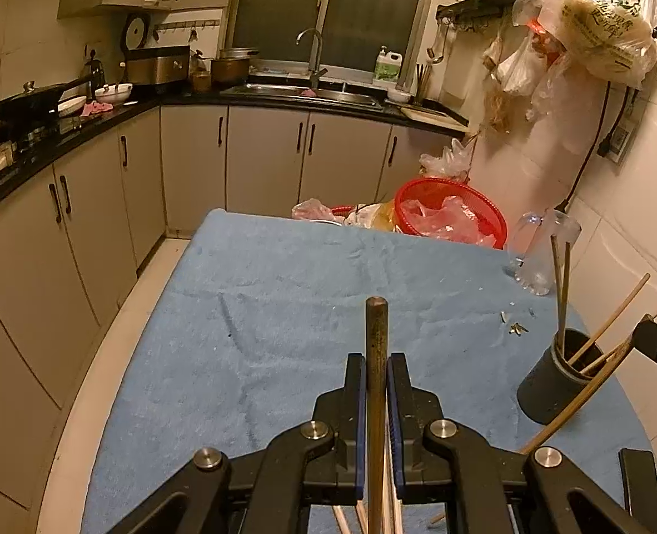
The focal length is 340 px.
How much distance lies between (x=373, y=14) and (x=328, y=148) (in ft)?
3.247

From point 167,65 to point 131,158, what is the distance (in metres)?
0.444

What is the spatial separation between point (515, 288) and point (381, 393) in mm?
550

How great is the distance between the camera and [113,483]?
219mm

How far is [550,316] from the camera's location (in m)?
0.502

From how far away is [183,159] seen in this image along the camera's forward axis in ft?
4.908

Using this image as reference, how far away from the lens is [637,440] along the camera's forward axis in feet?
0.938

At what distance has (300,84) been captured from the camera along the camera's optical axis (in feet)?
5.617

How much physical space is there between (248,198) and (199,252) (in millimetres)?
1172

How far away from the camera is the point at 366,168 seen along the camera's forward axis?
59.72 inches

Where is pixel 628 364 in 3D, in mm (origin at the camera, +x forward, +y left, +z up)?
(445, -571, -189)

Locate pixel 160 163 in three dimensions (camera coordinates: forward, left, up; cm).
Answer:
(150.2, 84.6, 50.9)

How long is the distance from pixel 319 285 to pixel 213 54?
1.824 m

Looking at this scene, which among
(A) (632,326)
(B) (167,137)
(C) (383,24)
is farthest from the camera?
(C) (383,24)

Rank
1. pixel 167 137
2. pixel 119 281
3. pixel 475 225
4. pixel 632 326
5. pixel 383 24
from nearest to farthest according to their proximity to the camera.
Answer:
pixel 632 326, pixel 475 225, pixel 119 281, pixel 167 137, pixel 383 24

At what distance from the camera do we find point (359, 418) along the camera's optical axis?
8.5 cm

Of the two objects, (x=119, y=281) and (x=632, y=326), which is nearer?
(x=632, y=326)

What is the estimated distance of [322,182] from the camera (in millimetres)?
1568

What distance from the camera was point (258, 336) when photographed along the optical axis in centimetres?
39.6

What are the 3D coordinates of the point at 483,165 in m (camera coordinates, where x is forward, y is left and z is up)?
(1.189, -0.596, 0.402)

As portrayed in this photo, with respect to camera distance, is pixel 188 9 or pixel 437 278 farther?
pixel 188 9

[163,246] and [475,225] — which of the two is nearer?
[475,225]

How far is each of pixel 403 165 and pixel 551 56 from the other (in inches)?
35.58
